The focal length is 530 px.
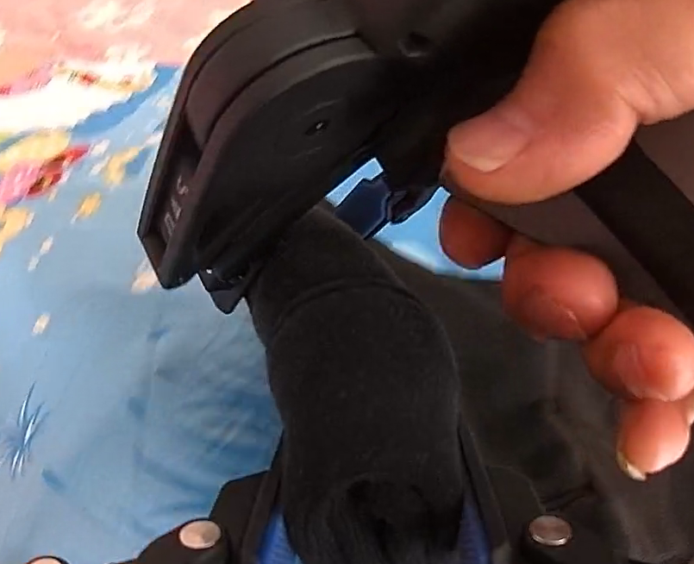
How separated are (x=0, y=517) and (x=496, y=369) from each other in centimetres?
26.9

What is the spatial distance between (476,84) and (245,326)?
0.256m

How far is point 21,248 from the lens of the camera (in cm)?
33.4

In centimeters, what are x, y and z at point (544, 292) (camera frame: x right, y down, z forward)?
(3.5, 0.2, 9.0)

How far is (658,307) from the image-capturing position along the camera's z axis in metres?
0.081

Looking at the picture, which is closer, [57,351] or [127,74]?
[57,351]

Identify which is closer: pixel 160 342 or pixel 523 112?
pixel 523 112

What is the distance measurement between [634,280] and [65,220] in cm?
38.8

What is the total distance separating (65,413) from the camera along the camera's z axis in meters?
0.248

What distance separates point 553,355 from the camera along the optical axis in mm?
282

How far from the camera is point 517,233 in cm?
10.1

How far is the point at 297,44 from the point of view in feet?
0.234

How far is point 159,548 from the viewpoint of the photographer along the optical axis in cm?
7.4

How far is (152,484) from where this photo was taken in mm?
231

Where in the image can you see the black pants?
[371,391]

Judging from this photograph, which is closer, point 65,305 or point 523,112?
point 523,112

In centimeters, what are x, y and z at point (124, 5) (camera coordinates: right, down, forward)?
(-37.1, -45.6, 73.8)

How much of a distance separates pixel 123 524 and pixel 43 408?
0.082 meters
